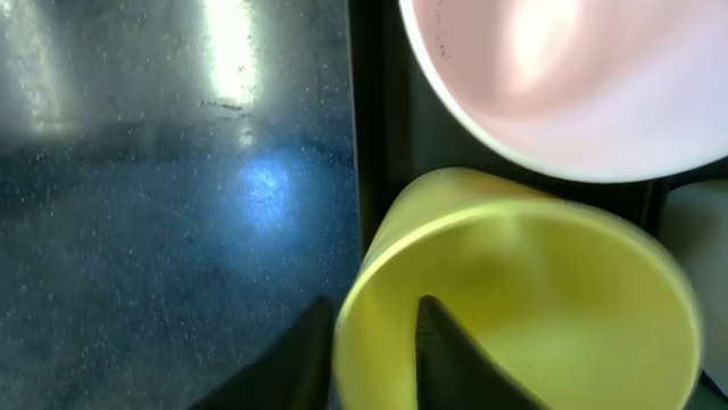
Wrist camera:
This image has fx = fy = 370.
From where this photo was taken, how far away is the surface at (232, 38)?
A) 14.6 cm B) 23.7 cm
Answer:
A)
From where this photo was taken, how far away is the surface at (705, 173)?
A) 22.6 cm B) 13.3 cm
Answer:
B)
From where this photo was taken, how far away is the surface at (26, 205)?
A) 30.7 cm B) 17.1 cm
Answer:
B)
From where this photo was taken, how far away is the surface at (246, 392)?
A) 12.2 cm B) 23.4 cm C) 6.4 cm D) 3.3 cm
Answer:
C)
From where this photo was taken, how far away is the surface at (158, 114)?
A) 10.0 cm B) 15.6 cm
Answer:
B)
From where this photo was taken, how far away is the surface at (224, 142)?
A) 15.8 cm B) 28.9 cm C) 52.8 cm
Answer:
A)
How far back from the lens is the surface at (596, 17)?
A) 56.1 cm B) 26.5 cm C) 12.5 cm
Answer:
C)
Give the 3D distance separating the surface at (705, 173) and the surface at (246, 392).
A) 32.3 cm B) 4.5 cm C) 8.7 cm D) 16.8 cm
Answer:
D)
